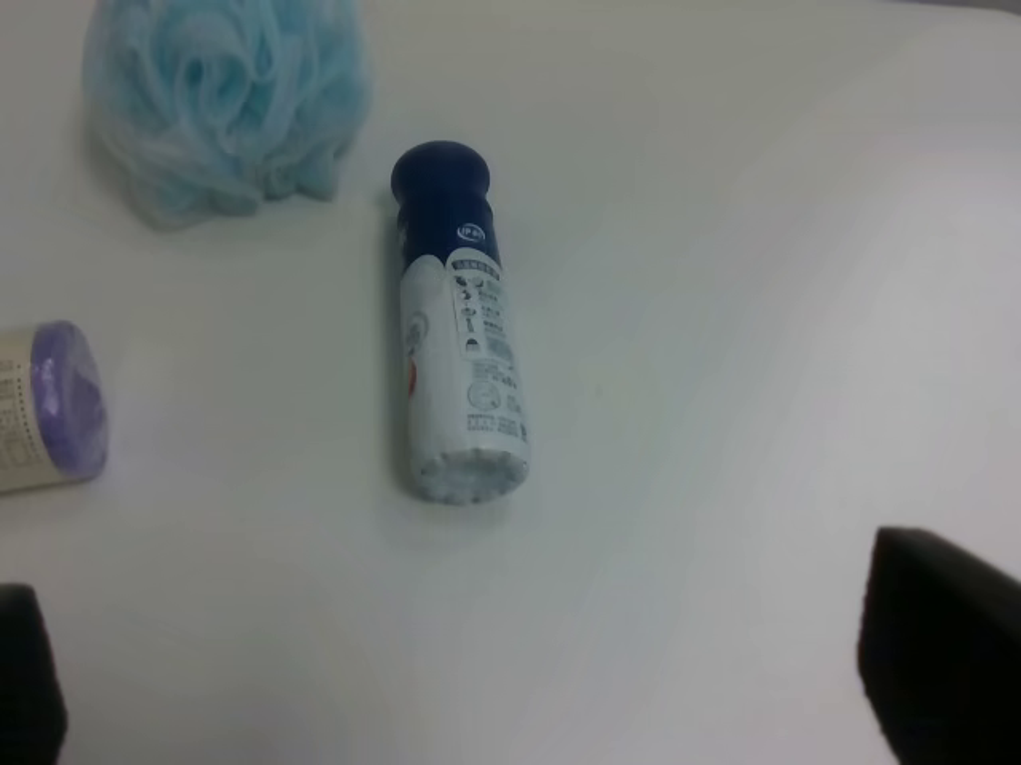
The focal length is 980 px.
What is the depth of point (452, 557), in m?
0.392
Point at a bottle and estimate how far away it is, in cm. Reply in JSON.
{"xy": [469, 450], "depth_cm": 36.5}
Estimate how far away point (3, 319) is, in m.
0.443
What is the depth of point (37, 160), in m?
0.496
